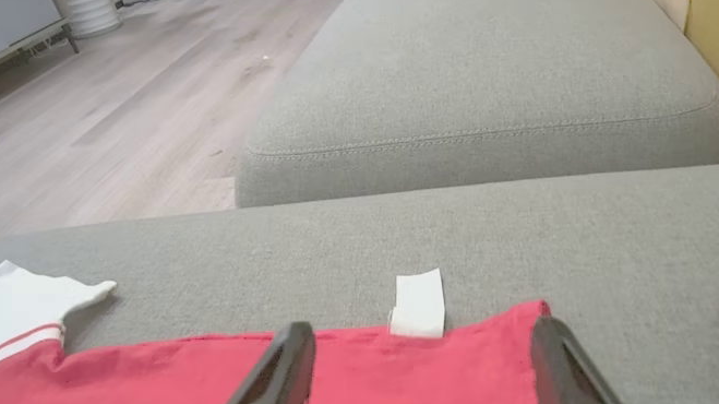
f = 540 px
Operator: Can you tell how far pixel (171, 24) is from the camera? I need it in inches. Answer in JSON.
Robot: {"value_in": 124.7}
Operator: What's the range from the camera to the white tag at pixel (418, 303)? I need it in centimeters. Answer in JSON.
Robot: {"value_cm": 27.8}
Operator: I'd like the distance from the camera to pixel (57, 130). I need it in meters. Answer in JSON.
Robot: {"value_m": 2.016}
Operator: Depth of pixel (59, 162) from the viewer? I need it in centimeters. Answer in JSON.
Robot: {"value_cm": 174.8}
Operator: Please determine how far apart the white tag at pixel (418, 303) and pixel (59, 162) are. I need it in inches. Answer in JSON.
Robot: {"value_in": 68.8}
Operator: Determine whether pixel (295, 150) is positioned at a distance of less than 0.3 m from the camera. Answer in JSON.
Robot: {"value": false}
